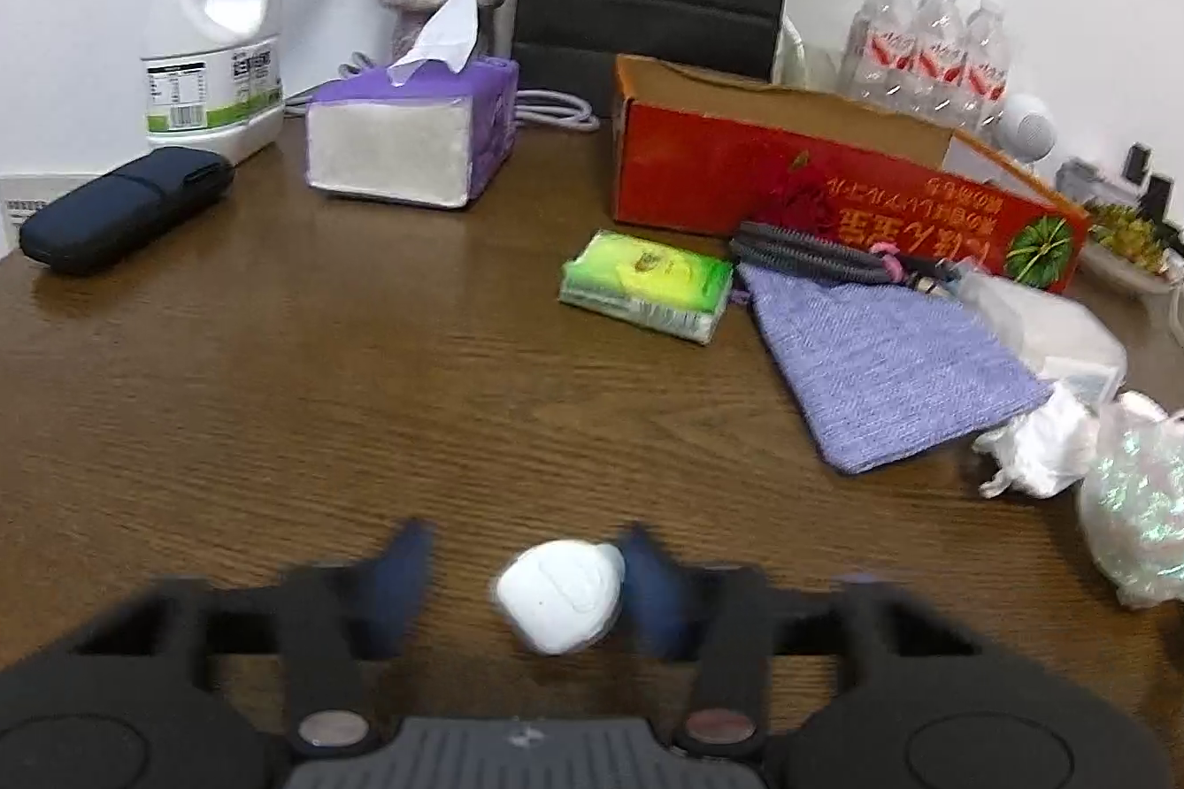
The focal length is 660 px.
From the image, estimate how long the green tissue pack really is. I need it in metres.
It measures roughly 0.069 m.

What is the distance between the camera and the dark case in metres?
Roughly 0.295 m.

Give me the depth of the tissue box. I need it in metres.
0.344 m or so.

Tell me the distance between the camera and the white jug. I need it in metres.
Close to 0.381 m.

